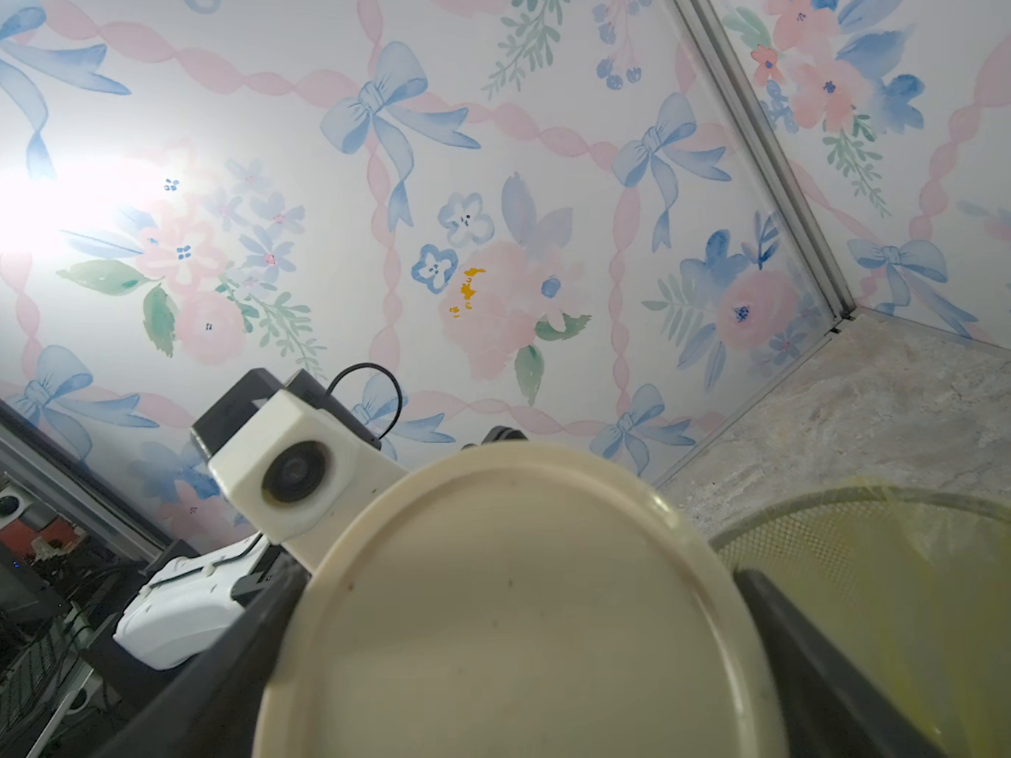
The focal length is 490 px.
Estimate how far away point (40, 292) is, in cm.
57.6
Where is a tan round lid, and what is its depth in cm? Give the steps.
Pixel: (523, 615)
Edges: (301, 599), (741, 599)
Span in pixels = 741 - 301 = 440 px
Real span ≈ 7.4 cm
Distance from the camera = focal length * real span / span in pixels = 490 * 7.4 / 440 = 8.2 cm
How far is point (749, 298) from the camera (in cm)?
79.6
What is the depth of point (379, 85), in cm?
59.0
